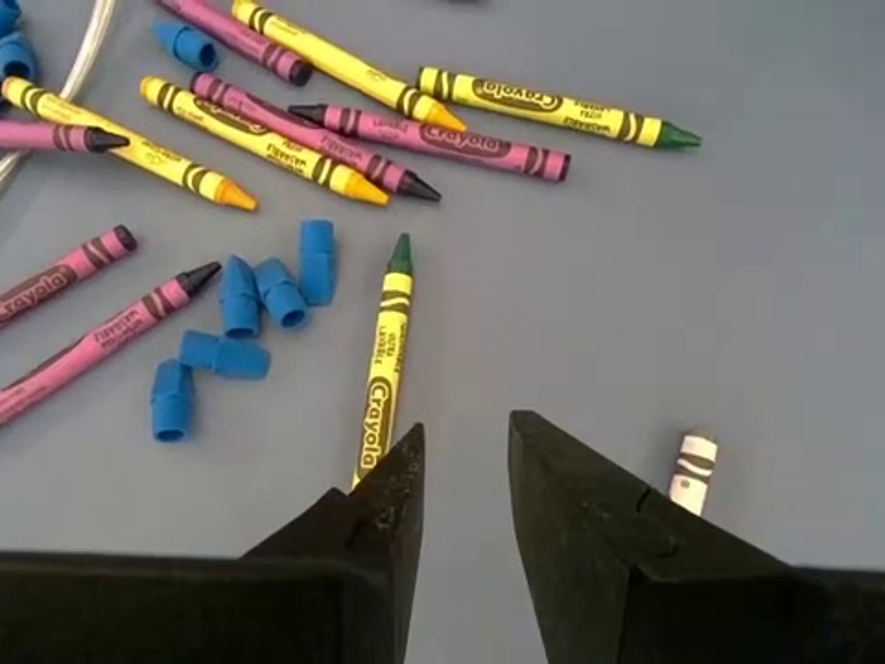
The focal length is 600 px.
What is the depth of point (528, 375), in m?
0.174
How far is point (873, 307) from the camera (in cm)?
17.5
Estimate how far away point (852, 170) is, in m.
0.186
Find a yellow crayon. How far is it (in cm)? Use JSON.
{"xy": [142, 154], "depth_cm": 18.7}
